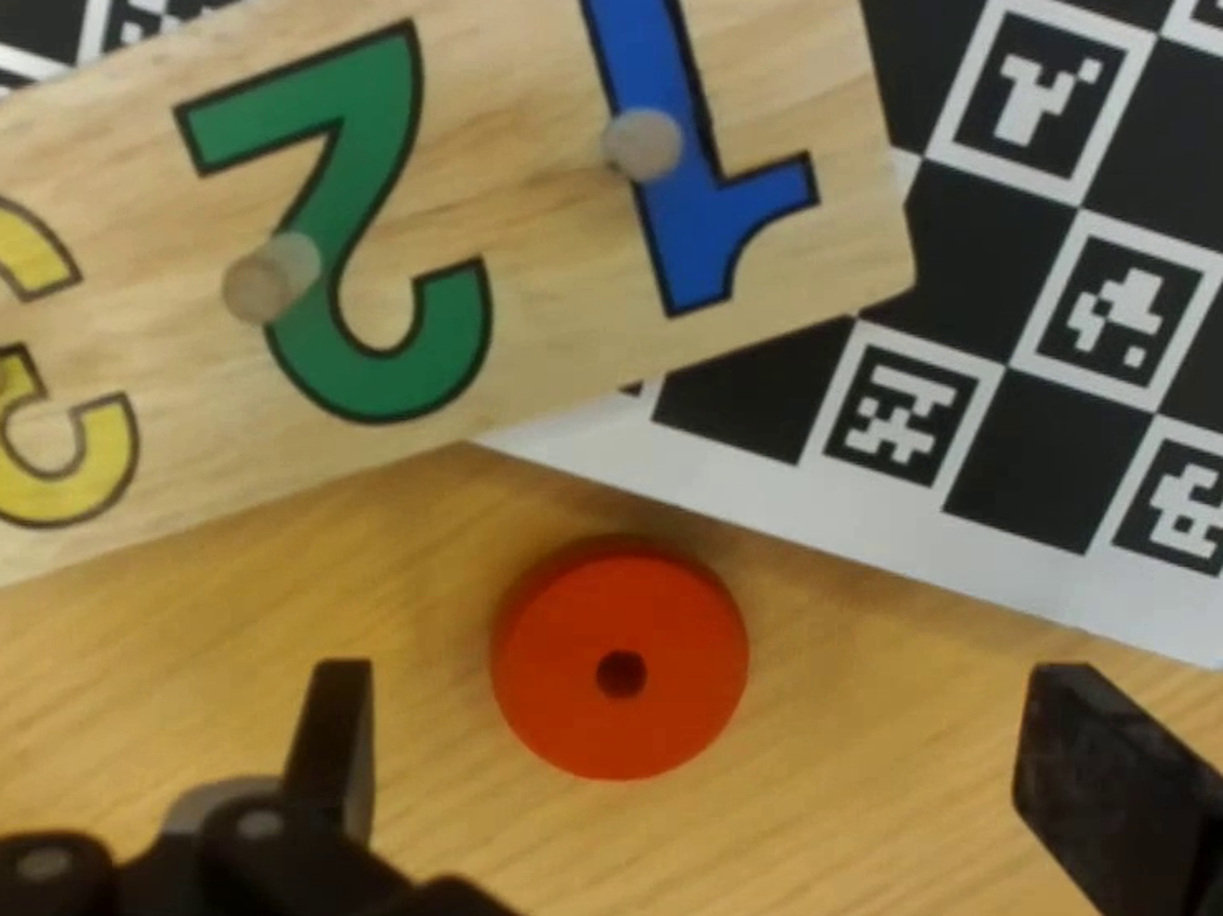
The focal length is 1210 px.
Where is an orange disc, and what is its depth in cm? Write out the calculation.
Pixel: (618, 643)
Opposite edges: (492, 660), (749, 660)
Size in the image = 749 - 492 = 257 px
Real size ≈ 3.6 cm
Depth = focal length * real size / size in the image = 1210 * 3.6 / 257 = 16.9 cm
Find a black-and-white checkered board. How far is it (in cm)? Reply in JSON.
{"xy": [1189, 107], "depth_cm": 14.0}
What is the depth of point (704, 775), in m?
0.189
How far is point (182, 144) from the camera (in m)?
0.134
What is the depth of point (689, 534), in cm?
17.5
